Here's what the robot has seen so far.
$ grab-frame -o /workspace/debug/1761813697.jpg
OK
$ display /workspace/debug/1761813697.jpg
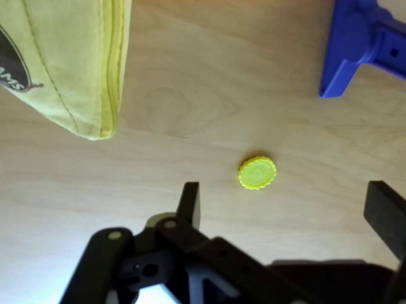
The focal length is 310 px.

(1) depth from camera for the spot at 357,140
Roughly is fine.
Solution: 26 centimetres
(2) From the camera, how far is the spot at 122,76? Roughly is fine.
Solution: 16 centimetres
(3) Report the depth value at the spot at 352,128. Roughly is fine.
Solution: 25 centimetres
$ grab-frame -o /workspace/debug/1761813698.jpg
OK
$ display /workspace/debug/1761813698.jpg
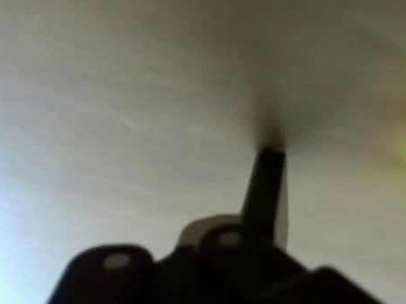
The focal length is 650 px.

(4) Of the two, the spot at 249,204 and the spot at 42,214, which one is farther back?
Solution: The spot at 42,214
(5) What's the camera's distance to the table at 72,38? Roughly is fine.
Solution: 12 centimetres
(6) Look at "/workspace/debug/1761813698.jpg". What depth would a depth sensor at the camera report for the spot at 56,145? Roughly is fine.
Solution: 15 centimetres
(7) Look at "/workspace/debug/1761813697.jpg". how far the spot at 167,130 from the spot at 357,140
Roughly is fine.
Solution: 16 centimetres
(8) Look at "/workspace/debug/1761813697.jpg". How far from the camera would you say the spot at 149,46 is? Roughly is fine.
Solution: 19 centimetres
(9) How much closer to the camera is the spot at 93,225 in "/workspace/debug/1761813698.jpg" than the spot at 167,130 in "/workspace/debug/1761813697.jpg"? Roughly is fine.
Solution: 4 centimetres
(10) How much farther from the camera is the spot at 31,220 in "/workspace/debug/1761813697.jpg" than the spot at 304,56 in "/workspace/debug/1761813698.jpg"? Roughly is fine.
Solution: 12 centimetres
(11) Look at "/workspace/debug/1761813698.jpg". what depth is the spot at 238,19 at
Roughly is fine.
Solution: 12 centimetres
